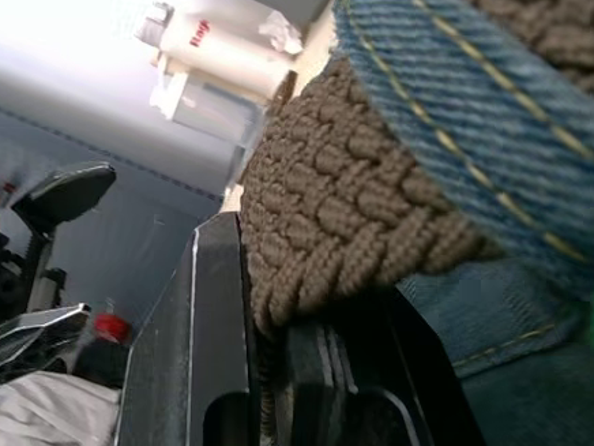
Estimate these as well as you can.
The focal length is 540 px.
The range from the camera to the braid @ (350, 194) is 6.2 cm.
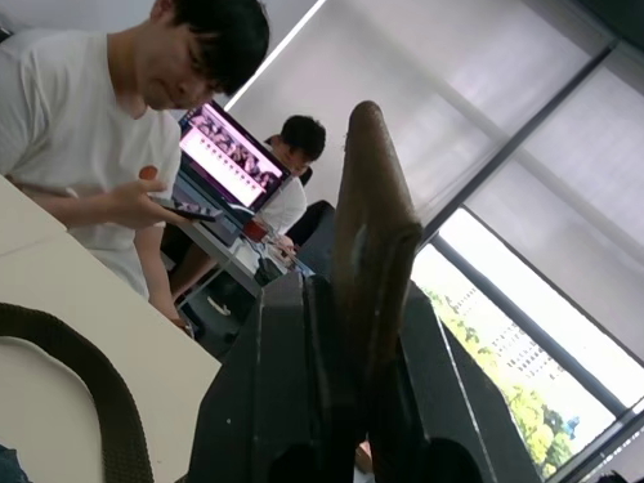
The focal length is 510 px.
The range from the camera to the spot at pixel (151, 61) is 91.0 cm.
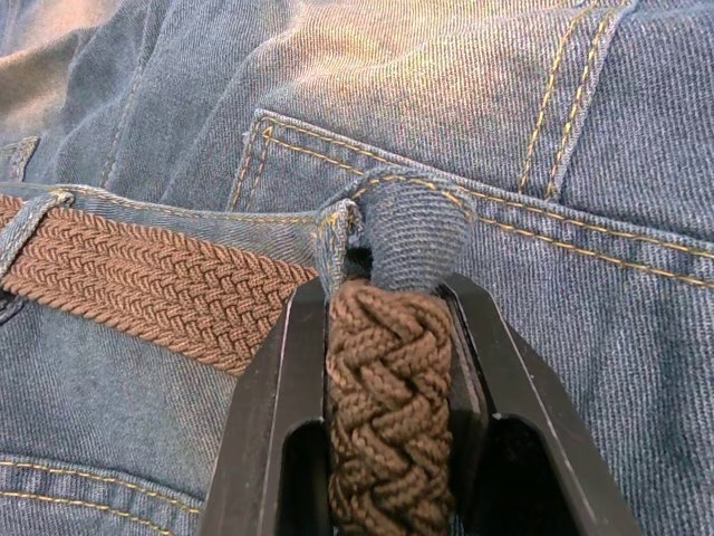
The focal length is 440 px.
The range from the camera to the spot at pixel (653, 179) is 8.9 cm.
